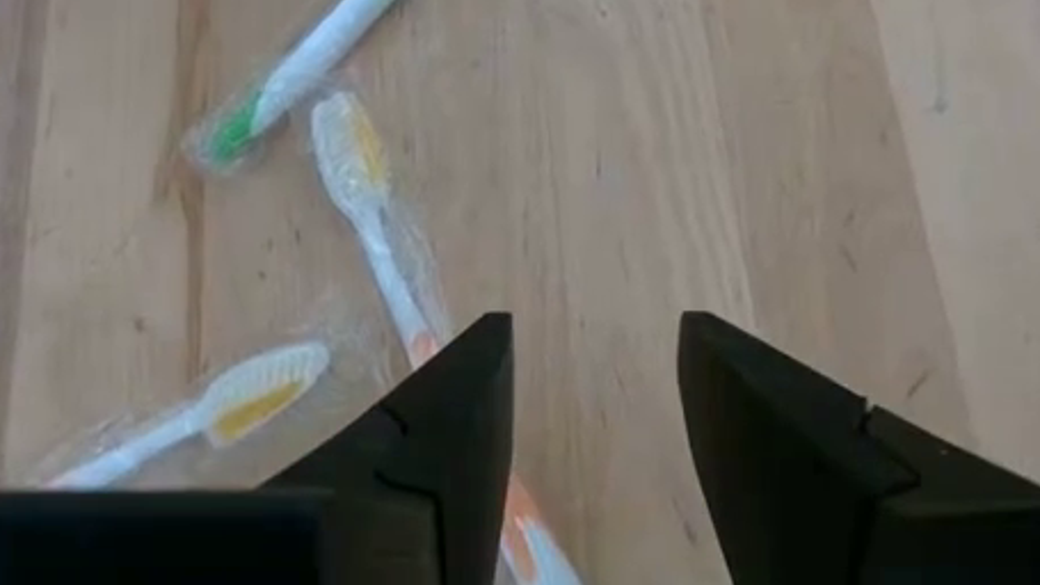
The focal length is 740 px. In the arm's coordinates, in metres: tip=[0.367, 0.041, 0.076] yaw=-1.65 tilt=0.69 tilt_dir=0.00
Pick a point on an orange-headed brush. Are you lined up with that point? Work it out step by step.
Orange-headed brush: at (362, 197)
Going straight down, the gripper lands at: (587, 389)
Gap right in the picture ≈ -0.057 m
Gap up in the picture ≈ 0.048 m
Picture right, in the arm's axes = (cos(yaw), sin(yaw)) = (cos(-1.65), sin(-1.65)) = (-0.079, -0.997)
Picture up, in the arm's axes = (-sin(yaw), cos(yaw)) = (0.997, -0.079)
Move = gap right · picture right + gap up · picture up = -0.057 · (-0.079, -0.997) + 0.048 · (0.997, -0.079) = (0.052, 0.053) m
Goal = tip + move = (0.367, 0.041) + (0.052, 0.053) = (0.419, 0.094) m
Length of the move = √(0.052² + 0.053²) = 0.074 m
Lined up (within 0.02 m)? 0.074 ≥ 0.02, so no
